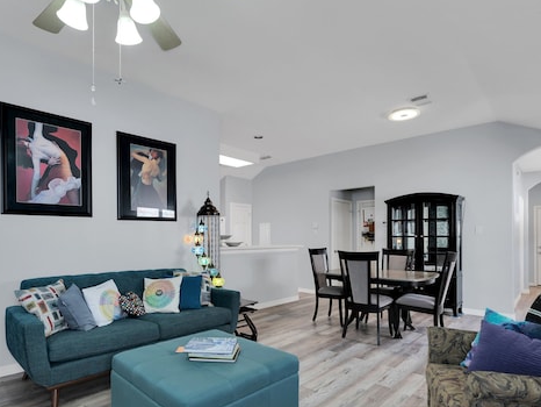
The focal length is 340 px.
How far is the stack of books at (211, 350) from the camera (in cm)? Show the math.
Edge pixels: (176, 349), (239, 349)
Physical span ~ 36.1 cm
Span in the image = 239 - 176 = 63 px
Distance = focal length * physical span / span in the image = 340 * 36.1 / 63 = 194.8 cm
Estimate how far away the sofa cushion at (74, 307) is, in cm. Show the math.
Edge pixels: (67, 287), (88, 330)
Physical span ~ 36.2 cm
Span in the image = sqrt((88 - 67)**2 + (330 - 287)**2) = 48 px
Distance = focal length * physical span / span in the image = 340 * 36.2 / 48 = 256.4 cm
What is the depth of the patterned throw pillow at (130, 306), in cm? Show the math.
Edge pixels: (119, 304), (143, 304)
Physical span ~ 21.4 cm
Span in the image = 143 - 119 = 24 px
Distance = focal length * physical span / span in the image = 340 * 21.4 / 24 = 303.2 cm
